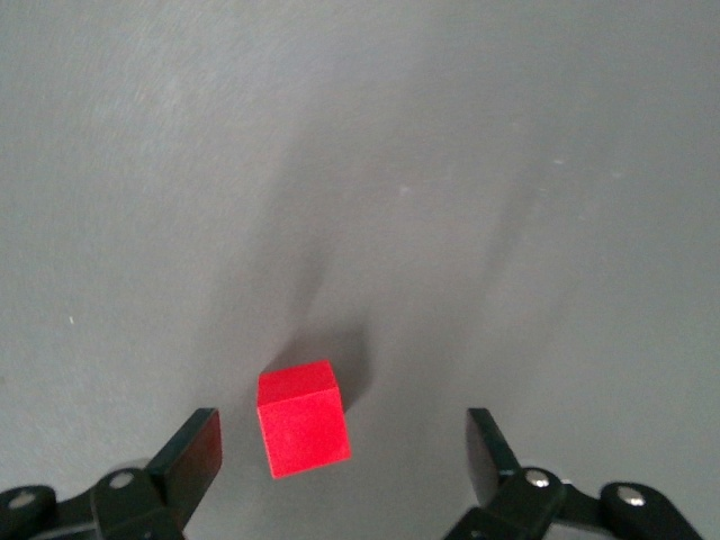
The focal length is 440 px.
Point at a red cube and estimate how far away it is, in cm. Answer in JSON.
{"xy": [302, 417], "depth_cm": 17.3}
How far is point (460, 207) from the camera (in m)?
0.219
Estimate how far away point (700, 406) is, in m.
0.273
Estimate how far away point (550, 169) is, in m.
0.227
